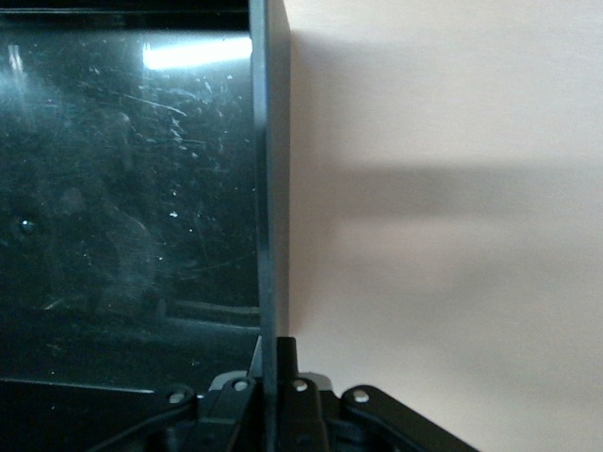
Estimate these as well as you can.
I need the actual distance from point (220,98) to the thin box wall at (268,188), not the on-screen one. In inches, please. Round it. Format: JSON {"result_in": 4}
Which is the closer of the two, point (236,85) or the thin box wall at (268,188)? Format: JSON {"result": "thin box wall at (268,188)"}
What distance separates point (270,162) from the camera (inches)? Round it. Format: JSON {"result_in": 4}
